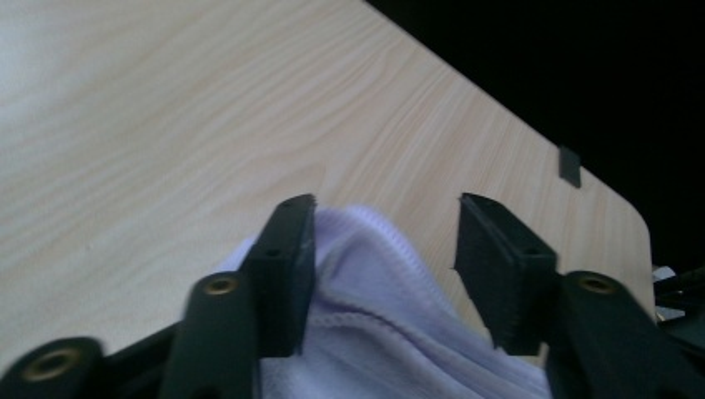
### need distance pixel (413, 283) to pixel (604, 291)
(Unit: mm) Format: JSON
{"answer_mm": 112}

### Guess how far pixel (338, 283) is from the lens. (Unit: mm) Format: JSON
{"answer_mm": 163}

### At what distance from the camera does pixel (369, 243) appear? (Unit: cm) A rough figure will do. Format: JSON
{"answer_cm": 18}

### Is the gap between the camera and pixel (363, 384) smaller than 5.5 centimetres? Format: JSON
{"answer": false}

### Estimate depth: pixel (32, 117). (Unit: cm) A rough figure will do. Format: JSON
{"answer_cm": 16}

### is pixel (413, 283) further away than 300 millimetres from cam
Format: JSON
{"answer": false}

